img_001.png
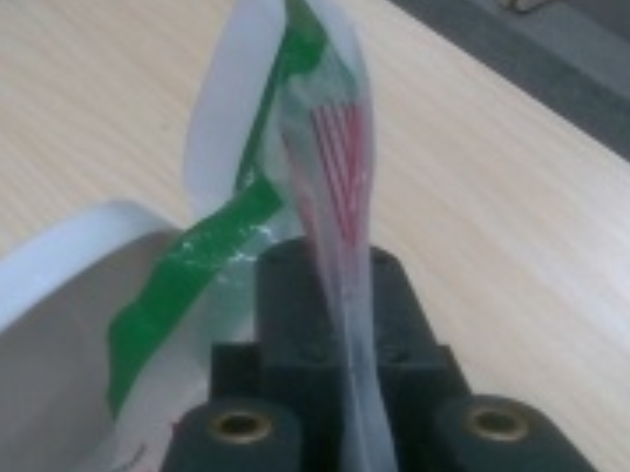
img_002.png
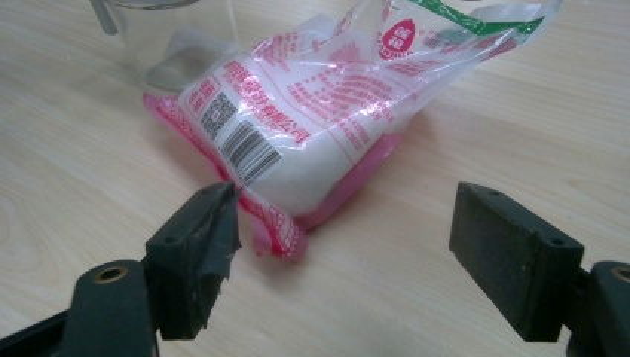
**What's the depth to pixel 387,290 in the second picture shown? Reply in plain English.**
About 15.1 cm.

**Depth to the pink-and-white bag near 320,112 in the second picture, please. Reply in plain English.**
About 15.9 cm from the camera.

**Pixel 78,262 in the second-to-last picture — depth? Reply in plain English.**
I'd estimate 12.3 cm.

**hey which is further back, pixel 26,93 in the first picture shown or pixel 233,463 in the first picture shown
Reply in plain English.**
Pixel 26,93 in the first picture shown, by depth.

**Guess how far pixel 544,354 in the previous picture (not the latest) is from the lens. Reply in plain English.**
Looks like 35.8 cm.

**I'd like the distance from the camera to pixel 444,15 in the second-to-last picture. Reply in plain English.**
About 180.7 cm.

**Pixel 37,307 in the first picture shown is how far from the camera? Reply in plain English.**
It's 11.8 cm away.

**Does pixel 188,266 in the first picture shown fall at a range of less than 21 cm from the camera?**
Yes

